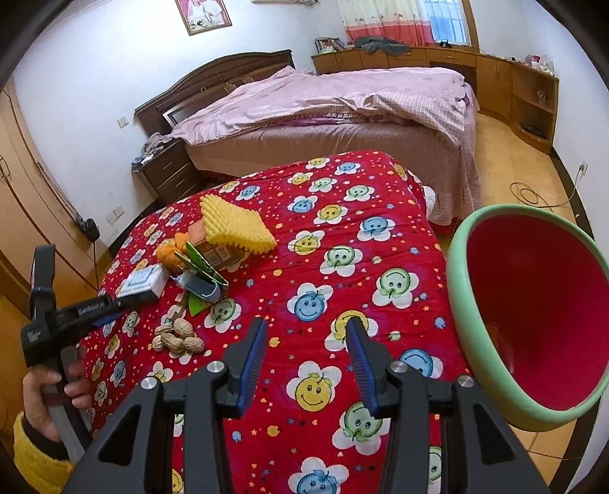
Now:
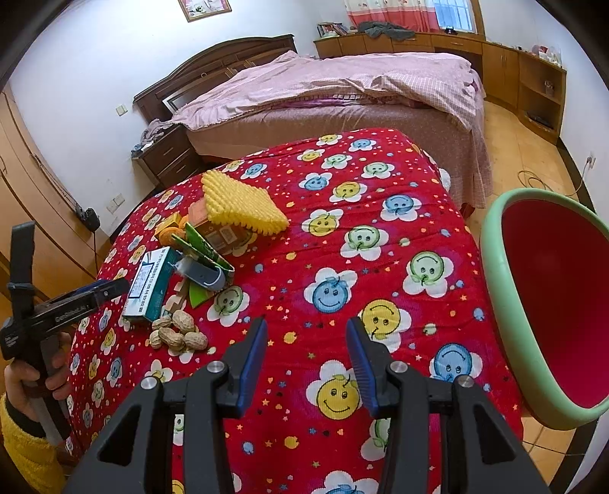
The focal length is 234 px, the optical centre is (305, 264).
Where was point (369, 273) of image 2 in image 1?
[343, 287]
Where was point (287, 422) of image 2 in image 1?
[270, 413]
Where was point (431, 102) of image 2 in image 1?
[420, 120]
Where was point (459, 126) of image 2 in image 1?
[448, 142]
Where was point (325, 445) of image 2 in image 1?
[301, 433]
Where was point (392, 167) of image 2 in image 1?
[372, 190]
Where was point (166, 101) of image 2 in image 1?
[166, 115]
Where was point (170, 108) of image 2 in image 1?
[170, 122]
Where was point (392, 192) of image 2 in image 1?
[370, 214]
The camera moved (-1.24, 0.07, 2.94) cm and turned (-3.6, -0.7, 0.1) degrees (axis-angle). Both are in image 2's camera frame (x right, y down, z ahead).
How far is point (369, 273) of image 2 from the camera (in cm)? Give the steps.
Same point in image 1: (343, 287)
Lens distortion: small
Without the rotation = (343, 287) rotated by (3.6, 0.7, -0.1) degrees = (346, 272)
Parallax in x = 346 − 369 = -23 px
Pixels from centre = 346 − 305 = 41 px
Depth = (focal length × move right − pixels from centre × move ahead) ÷ parallax = (234 × (-1.24) − 41 × 2.94) ÷ (-23) = (-290.16 − 120.54) ÷ (-23) = -410.7 ÷ (-23) = 17.9 cm
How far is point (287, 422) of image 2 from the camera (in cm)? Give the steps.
Same point in image 1: (270, 413)
Lens distortion: too large to triangulate
Depth by eye ≈ 12.2 cm
